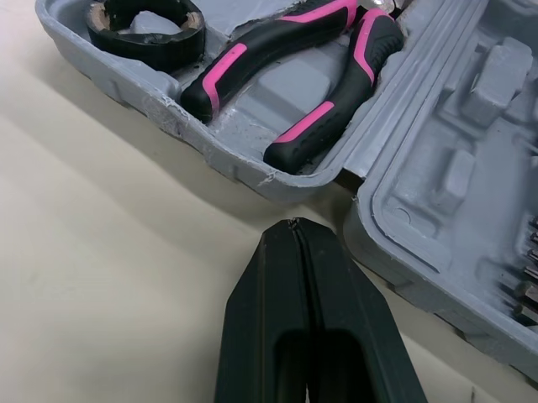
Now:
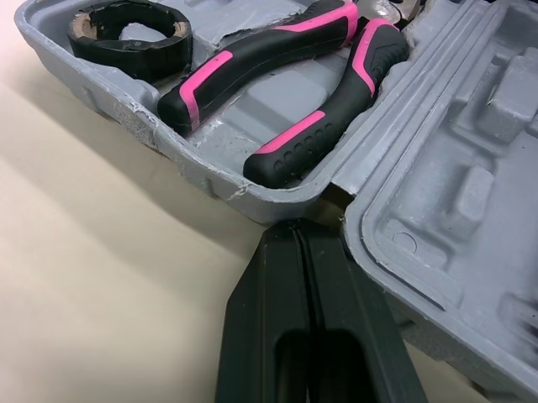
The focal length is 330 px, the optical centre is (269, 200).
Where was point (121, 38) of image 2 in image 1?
[134, 27]
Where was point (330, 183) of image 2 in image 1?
[343, 168]
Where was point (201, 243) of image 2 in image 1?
[228, 222]
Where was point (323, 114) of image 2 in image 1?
[332, 105]
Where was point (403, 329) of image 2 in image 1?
[403, 288]
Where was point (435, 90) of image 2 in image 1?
[427, 79]
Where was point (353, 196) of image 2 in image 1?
[363, 179]
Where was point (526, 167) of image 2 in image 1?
[501, 149]
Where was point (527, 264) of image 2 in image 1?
[499, 232]
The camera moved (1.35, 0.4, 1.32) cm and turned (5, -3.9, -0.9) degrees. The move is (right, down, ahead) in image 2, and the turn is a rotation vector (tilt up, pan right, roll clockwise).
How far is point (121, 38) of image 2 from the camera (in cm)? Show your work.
Match in image 1: (134, 27)
Lens distortion: small
Corrected for the turn = (134, 27) rotated by (-5, 3.9, 0.9) degrees = (167, 64)
Shift in x = 167 - 121 = 46 px
Pixels from centre = 167 - 269 = -102 px
Depth = (focal length * move right - pixels from centre * move ahead) / shift = (330 * 1.35 - (-102) * 1.32) / 46 = (445.5 - (-134.64)) / 46 = 580.14 / 46 = 12.6 cm
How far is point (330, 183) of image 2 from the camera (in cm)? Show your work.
Match in image 1: (343, 168)
Lens distortion: small
Corrected for the turn = (343, 168) rotated by (-5, 3.9, 0.9) degrees = (367, 198)
Shift in x = 367 - 330 = 37 px
Pixels from centre = 367 - 269 = 98 px
Depth = (focal length * move right - pixels from centre * move ahead) / shift = (330 * 1.35 - 98 * 1.32) / 37 = (445.5 - 129.36) / 37 = 316.14 / 37 = 8.5 cm
